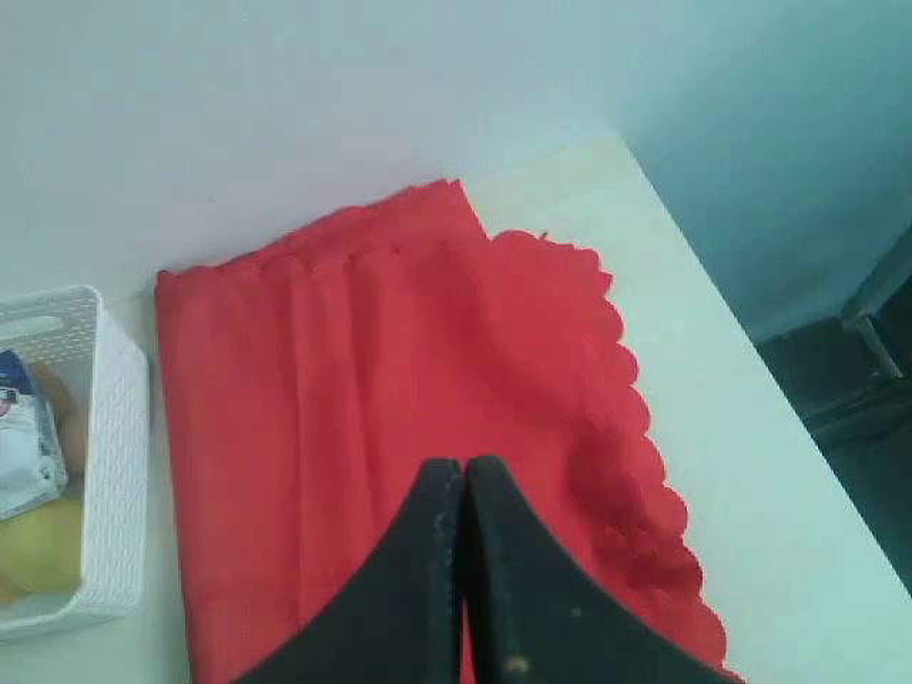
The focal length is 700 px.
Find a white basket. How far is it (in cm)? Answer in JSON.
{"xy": [113, 470], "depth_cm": 45.2}
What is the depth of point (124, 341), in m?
0.51
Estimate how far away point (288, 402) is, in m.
0.51
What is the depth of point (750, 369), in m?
0.49
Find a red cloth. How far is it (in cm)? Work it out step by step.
Location: (369, 413)
Edges: (172, 463), (648, 416)
Span in pixels = √((648 - 172)² + (463 - 416)²) = 478 px
Real span ≈ 32.8 cm
Distance from the camera = focal length × real span / span in pixels = 700 × 32.8 / 478 = 48.0 cm
